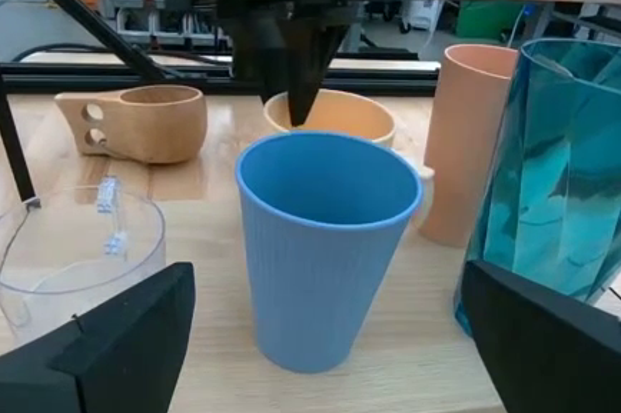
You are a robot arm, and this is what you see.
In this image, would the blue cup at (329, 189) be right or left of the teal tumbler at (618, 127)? left
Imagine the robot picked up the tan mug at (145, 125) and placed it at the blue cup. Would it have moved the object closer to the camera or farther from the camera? closer
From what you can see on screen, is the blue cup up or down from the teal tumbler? down
